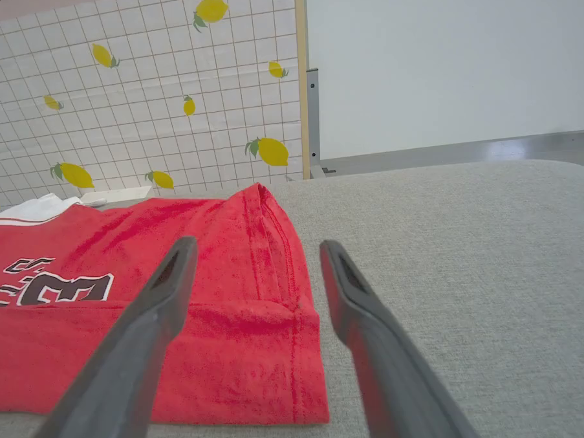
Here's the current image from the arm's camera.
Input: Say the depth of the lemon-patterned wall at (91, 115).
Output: 79 centimeters
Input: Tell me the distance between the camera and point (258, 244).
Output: 29 centimeters
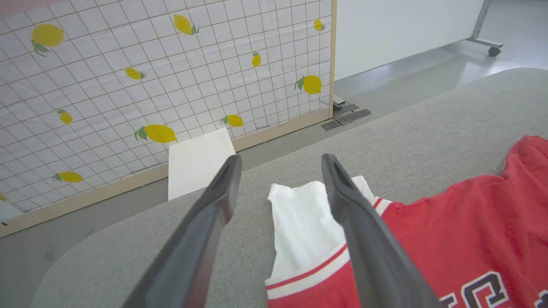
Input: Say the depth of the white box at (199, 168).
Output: 66 centimeters
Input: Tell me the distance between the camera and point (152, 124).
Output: 70 centimeters
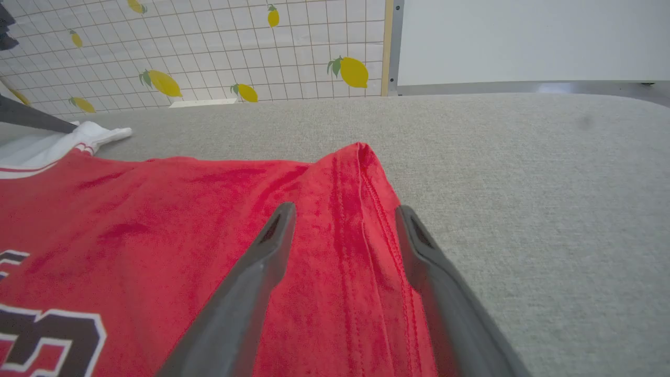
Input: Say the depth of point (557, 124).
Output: 23 centimeters
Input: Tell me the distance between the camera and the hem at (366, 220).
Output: 15 centimeters
